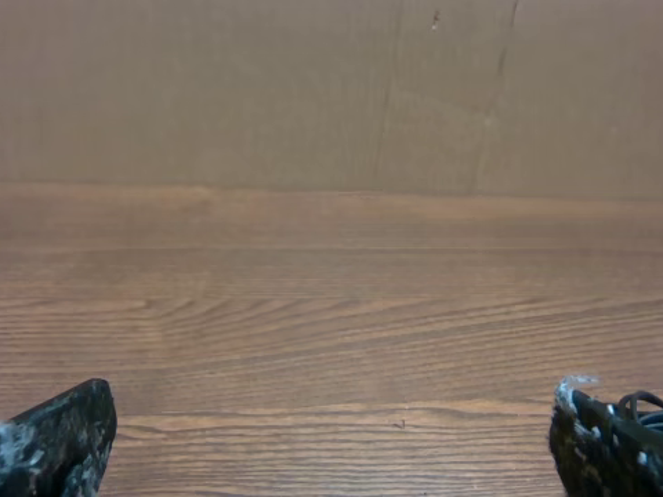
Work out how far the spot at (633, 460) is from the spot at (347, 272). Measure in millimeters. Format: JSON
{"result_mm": 381}

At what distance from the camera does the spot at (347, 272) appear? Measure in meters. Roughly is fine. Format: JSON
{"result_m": 0.45}

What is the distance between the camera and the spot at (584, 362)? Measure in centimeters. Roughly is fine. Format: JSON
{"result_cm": 36}

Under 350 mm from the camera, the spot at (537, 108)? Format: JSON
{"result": false}

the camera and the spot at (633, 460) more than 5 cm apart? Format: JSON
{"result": true}

